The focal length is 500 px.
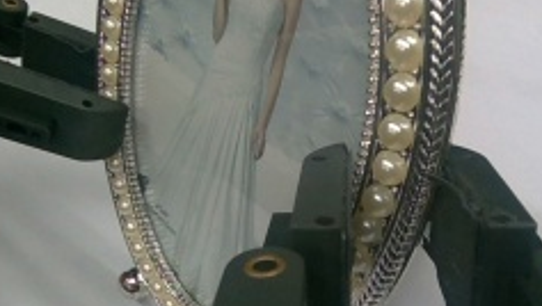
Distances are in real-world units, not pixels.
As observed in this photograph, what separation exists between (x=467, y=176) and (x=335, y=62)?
1.49 inches

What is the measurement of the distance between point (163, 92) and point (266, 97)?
5.2cm

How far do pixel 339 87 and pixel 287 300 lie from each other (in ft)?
0.184

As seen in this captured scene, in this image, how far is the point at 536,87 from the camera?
0.889 feet

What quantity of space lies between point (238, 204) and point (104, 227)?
4.46 inches

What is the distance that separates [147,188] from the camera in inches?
6.99

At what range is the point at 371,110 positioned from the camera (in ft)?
0.296

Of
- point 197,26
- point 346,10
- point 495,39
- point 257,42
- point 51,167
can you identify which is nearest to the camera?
point 346,10

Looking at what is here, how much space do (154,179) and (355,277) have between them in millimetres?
98

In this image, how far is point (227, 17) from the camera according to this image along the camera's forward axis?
0.138m

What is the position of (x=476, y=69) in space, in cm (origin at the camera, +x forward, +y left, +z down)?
(29.0, -12.6, -5.1)

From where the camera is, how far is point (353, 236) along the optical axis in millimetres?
94

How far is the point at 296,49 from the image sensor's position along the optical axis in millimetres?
117

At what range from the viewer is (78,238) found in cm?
23.2

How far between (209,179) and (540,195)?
0.156 m

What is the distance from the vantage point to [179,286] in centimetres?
16.8

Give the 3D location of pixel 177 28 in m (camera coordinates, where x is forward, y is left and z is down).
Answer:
(0.158, 0.028, -0.038)

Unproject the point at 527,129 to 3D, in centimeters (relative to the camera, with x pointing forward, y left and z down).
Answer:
(24.7, -13.6, -1.3)

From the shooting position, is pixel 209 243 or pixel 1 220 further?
pixel 1 220

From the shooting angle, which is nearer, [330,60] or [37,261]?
[330,60]

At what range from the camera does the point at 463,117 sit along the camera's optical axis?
0.854 feet

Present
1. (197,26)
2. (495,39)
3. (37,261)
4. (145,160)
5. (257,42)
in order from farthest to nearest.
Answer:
(495,39) > (37,261) > (145,160) > (197,26) > (257,42)
